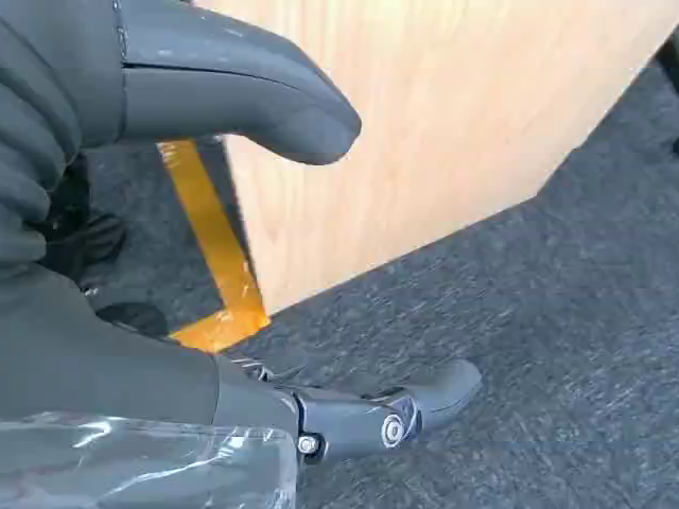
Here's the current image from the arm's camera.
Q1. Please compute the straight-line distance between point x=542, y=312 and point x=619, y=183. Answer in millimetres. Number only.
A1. 343

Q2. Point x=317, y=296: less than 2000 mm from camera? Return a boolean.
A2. true

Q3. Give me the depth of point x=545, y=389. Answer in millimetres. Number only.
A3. 705

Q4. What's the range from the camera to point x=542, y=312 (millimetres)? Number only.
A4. 759

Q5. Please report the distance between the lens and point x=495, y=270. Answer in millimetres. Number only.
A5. 786

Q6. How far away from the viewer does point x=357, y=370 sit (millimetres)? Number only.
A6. 708

